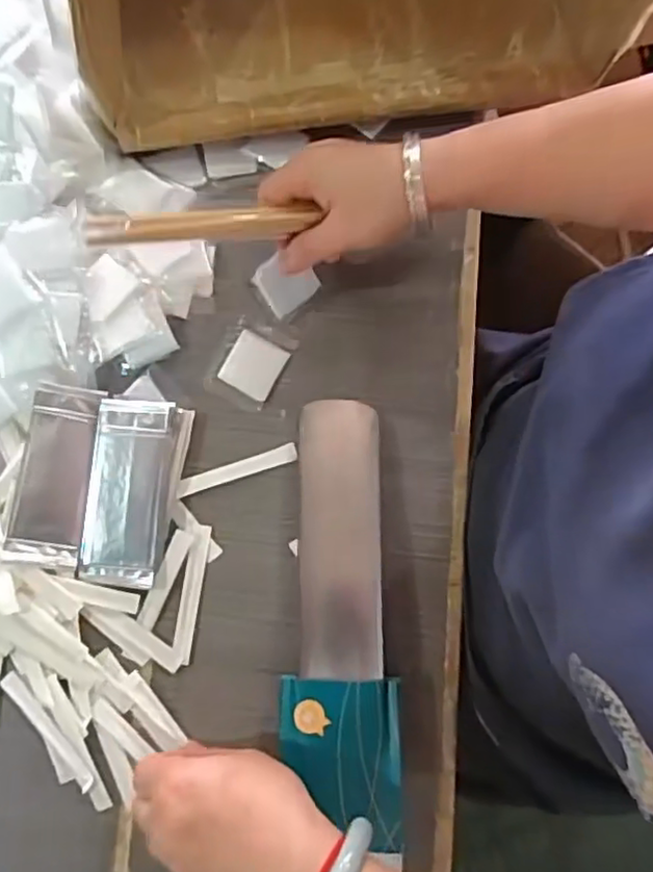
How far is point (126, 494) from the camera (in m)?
0.448
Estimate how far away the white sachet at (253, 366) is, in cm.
48.4
